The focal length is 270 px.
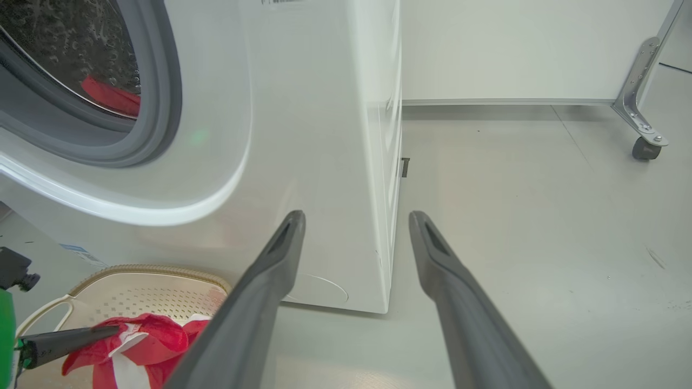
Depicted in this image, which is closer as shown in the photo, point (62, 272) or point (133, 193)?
point (133, 193)

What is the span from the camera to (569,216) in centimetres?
49.7

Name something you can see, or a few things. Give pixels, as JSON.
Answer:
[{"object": "caster", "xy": [644, 146]}]

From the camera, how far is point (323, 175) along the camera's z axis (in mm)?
205

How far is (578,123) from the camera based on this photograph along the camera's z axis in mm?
706

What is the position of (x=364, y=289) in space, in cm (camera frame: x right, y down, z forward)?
(2.5, 12.4, 33.9)

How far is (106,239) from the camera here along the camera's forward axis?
0.38 m

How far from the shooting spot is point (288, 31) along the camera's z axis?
136 millimetres

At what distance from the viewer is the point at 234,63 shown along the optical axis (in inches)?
6.70

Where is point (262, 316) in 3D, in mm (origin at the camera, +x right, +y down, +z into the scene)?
(-20, 30, 65)

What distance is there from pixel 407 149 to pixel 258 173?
57.1cm

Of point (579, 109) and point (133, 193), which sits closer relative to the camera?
point (133, 193)

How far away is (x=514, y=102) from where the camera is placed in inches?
28.44

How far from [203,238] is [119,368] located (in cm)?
15.0

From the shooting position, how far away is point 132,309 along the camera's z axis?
0.42m

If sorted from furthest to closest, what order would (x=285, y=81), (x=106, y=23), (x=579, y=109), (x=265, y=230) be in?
(x=579, y=109) → (x=106, y=23) → (x=265, y=230) → (x=285, y=81)

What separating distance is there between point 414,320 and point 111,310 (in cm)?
46.7

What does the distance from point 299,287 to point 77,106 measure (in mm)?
369
